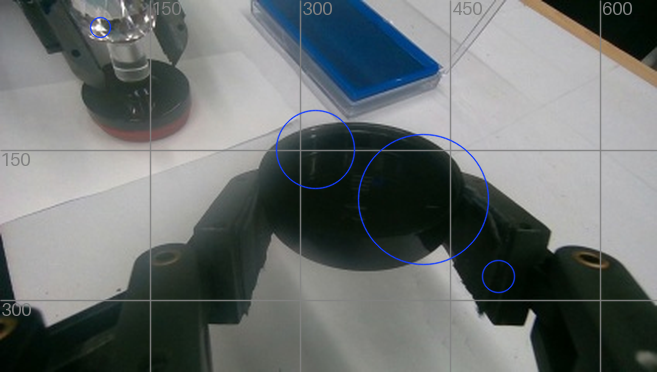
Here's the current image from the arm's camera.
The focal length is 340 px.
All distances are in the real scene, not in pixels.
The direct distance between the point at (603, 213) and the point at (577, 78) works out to 6 inches.
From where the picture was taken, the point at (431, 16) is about 13 inches away.
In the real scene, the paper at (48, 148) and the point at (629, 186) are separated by 14 inches, point to point.
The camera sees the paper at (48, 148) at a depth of 7 inches.
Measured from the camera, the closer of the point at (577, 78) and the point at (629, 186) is the point at (629, 186).
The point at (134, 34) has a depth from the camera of 6 inches.
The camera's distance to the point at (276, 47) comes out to 10 inches.
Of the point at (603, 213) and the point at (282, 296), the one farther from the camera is the point at (603, 213).
